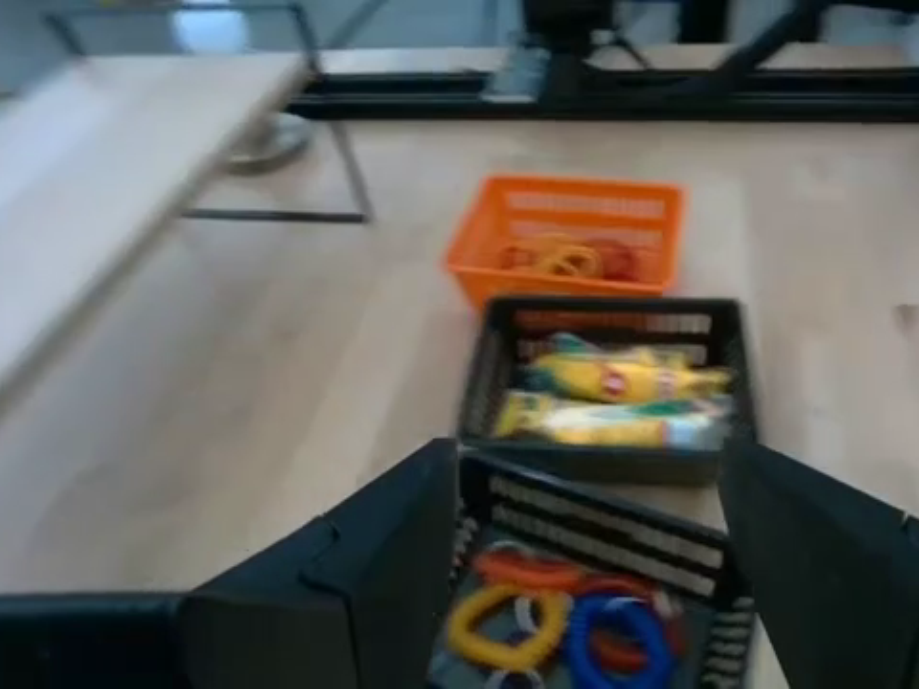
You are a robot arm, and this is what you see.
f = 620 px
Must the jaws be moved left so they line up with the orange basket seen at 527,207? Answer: Yes
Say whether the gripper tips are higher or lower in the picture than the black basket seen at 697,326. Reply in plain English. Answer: In the picture, the gripper tips appear lower than the black basket seen at 697,326.
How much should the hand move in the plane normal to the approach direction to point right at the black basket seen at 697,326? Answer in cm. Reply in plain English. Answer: You'd move 9.1 centimeters to the right and 5.9 centimeters down.
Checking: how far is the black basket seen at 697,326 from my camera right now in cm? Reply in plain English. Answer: It's 37.7 centimeters away.
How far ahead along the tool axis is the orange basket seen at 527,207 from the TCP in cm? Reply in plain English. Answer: Roughly 39.7 centimeters ahead of the tips.
